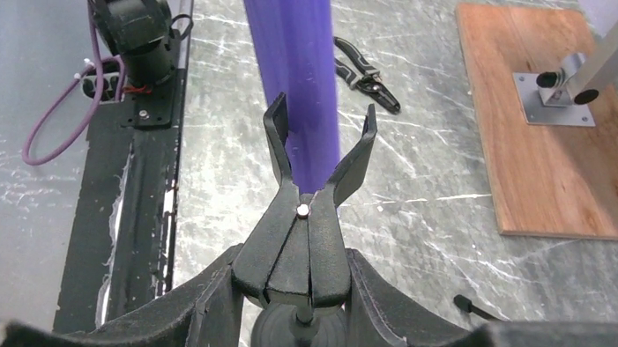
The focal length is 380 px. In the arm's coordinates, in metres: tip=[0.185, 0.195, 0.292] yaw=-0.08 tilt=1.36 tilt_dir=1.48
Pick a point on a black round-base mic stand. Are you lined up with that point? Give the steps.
Black round-base mic stand: at (298, 336)
Going straight down, the gripper lands at: (294, 257)
Offset right in the picture: about 0.002 m
Offset up in the picture: about 0.016 m (measured in the arm's xy plane; from this camera angle, the point appears below the landing spot)
Picture right, in the arm's axes = (cos(yaw), sin(yaw)) = (cos(-0.08), sin(-0.08)) = (0.997, -0.080)
Picture up, in the arm's axes = (-sin(yaw), cos(yaw)) = (0.080, 0.997)
Move = offset right * picture right + offset up * picture up = 0.002 * (0.997, -0.080) + 0.016 * (0.080, 0.997) = (0.003, 0.016) m
Goal = tip + move = (0.185, 0.195) + (0.003, 0.016) = (0.188, 0.211) m
Distance to move = sqrt(0.003^2 + 0.016^2) = 0.016 m
Lined up (within 0.02 m)? 0.016 < 0.02, so yes
